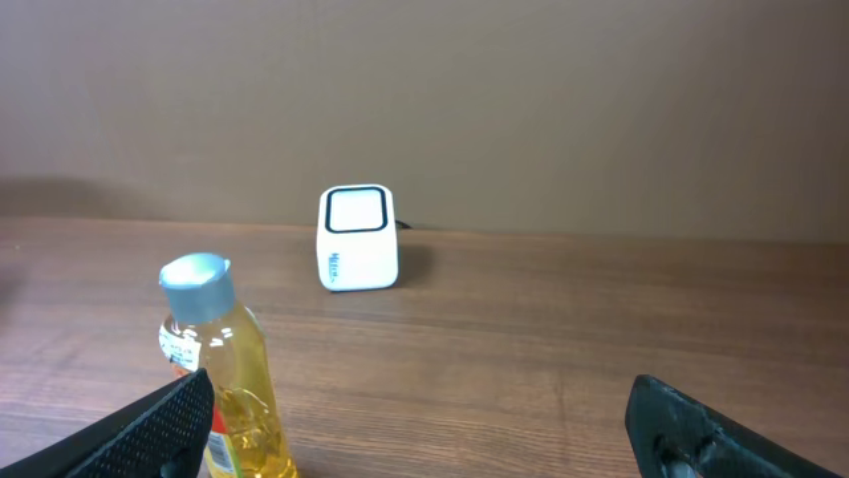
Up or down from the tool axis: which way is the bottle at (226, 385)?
To aim directly at the bottle at (226, 385), the end effector must shift, in its own frame, down.
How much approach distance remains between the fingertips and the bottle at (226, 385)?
Approximately 9 cm.
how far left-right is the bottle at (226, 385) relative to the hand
10 cm to the left to line up with the bottle at (226, 385).
